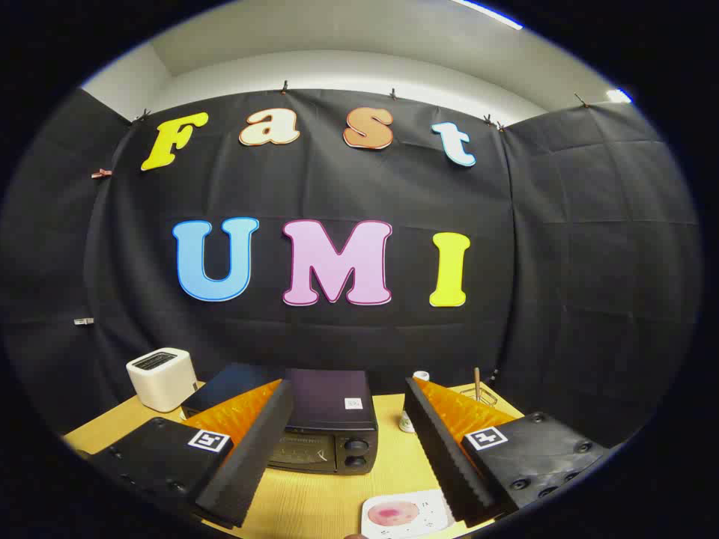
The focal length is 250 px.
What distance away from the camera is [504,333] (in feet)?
3.091

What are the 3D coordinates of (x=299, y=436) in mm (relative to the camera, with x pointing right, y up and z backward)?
(-85, -276, -266)

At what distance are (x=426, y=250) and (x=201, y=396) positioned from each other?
2.735 ft

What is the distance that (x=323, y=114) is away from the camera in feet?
2.629

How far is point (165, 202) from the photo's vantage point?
2.215 feet

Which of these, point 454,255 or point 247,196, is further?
point 454,255

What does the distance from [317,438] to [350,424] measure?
5.5 centimetres

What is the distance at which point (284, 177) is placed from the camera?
771mm

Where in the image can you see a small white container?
(407,422)

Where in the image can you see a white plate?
(424, 510)

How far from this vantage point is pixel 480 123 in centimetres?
94.6

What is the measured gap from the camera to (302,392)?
1.251ft

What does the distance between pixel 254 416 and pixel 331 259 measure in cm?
72.1

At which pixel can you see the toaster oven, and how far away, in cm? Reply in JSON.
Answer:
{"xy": [322, 427], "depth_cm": 27.5}

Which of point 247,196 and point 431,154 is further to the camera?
point 431,154

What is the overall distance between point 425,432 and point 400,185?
2.917ft

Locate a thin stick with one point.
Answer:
(478, 385)

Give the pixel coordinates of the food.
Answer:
(393, 513)

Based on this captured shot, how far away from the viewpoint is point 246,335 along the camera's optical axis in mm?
733

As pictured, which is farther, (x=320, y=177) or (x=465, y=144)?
(x=465, y=144)

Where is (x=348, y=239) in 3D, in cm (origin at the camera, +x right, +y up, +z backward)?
(-3.6, 11.3, -81.1)

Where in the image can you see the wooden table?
(316, 501)

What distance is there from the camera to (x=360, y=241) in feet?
2.685
